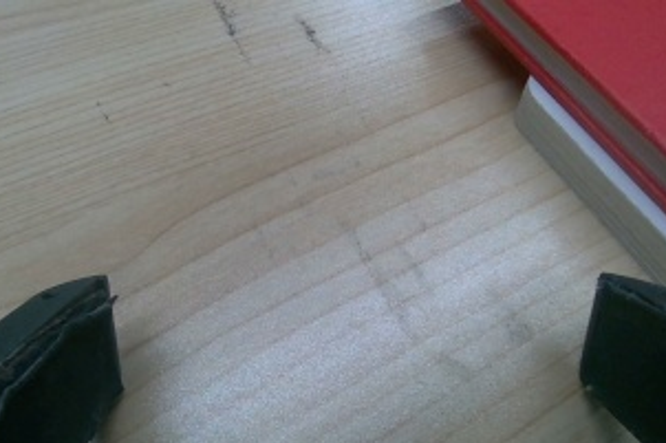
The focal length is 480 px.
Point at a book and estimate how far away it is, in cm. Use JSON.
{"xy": [662, 247], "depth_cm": 9.9}
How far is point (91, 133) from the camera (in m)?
0.125
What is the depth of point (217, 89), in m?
0.132
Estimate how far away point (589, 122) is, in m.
0.108
